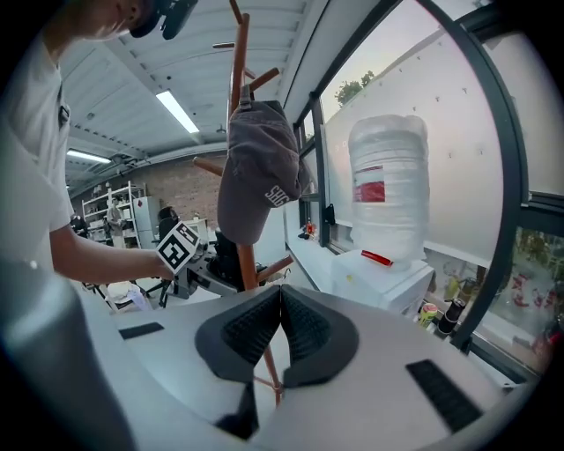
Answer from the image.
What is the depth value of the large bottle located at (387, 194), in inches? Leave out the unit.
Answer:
11.9
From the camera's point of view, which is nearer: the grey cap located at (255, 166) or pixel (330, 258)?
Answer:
grey cap located at (255, 166)
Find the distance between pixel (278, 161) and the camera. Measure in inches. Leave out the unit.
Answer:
6.6
